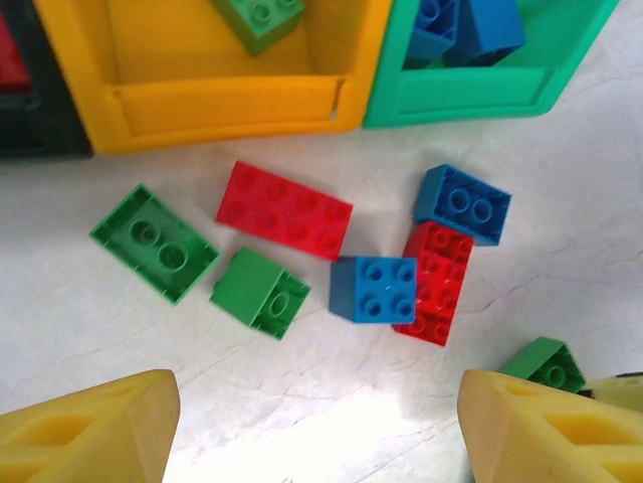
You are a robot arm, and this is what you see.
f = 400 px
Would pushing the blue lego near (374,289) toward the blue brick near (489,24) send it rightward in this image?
yes
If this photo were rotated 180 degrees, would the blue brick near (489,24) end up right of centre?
no
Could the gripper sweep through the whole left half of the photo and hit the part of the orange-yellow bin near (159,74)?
yes
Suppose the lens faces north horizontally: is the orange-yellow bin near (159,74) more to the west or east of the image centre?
west
